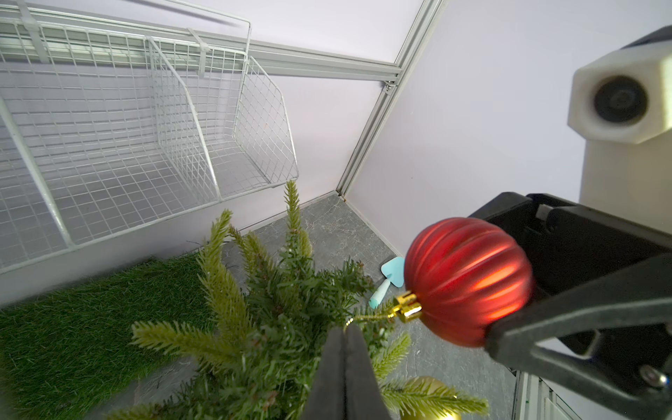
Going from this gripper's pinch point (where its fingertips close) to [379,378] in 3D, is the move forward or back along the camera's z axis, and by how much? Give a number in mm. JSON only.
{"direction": "forward", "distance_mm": 109}

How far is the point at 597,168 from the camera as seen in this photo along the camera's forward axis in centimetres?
12.1

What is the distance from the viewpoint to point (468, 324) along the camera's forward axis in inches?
3.62

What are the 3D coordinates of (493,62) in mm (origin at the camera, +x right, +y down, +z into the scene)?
(331, -291, 506)

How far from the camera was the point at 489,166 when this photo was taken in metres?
0.560

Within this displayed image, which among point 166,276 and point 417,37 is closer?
point 166,276

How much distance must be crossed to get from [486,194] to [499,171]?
57mm

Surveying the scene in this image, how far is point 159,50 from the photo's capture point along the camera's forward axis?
0.748ft

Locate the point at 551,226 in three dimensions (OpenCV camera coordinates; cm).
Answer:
(12.2, 1.1, 13.6)

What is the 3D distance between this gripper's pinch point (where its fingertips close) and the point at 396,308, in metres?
0.030

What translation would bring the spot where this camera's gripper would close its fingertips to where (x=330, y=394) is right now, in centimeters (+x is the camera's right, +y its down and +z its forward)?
(-0.2, -0.4, -3.3)

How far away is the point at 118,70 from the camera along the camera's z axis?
0.255 meters

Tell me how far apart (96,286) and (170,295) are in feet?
0.339

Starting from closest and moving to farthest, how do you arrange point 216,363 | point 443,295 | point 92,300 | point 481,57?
1. point 443,295
2. point 216,363
3. point 92,300
4. point 481,57

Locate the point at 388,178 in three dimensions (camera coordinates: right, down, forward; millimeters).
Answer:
(155, -84, 740)

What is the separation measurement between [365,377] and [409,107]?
0.676 metres

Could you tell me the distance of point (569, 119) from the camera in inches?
4.26

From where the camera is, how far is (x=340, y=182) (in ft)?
2.781

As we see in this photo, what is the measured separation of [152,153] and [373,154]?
22.29 inches

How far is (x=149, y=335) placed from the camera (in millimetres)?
125

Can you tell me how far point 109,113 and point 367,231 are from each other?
631 mm

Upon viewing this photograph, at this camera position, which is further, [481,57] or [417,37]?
[417,37]

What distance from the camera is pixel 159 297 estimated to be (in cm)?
39.6

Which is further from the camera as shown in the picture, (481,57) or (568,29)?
(481,57)

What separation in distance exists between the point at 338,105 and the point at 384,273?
0.432m

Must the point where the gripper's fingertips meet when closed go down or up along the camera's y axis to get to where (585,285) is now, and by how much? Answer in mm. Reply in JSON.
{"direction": "up", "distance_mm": 23}

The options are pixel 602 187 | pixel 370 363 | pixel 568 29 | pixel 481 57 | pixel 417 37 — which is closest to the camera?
pixel 370 363
